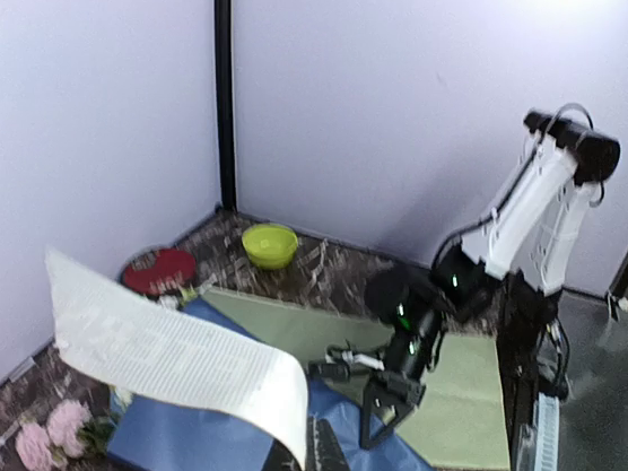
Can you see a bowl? Yes.
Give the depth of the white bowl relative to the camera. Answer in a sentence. I can't tell, because I don't see any white bowl.
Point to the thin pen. I don't see a thin pen.
